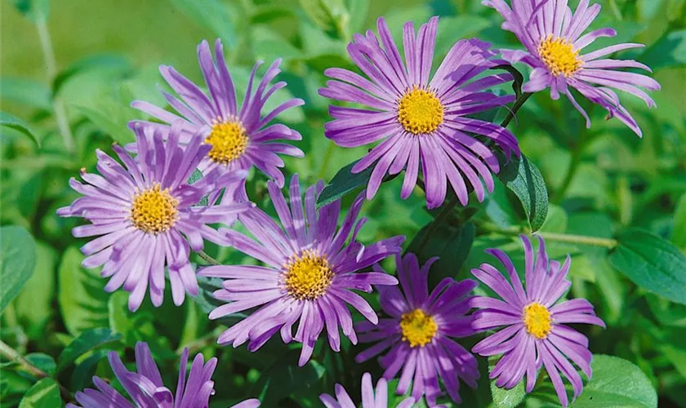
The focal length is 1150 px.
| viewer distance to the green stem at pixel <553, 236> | 284 mm. |
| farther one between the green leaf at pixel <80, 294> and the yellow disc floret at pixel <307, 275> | The green leaf. |
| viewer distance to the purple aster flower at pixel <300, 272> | 250 mm. |
